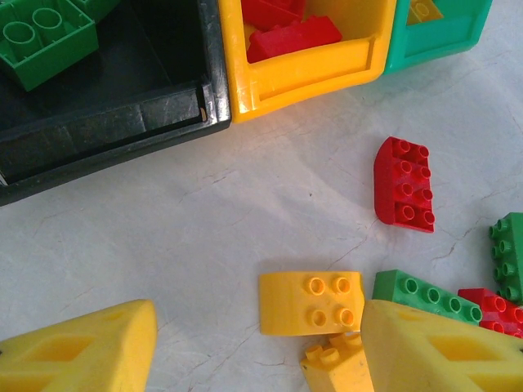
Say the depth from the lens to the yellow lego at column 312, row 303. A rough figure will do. 16 centimeters or so.
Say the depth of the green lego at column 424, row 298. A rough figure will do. 18 centimeters or so.
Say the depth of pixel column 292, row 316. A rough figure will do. 16 centimeters or so.
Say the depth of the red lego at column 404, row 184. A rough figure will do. 21 centimeters or so.
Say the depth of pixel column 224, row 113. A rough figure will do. 17 centimeters or so.
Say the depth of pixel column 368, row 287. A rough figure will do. 20 centimeters or so.
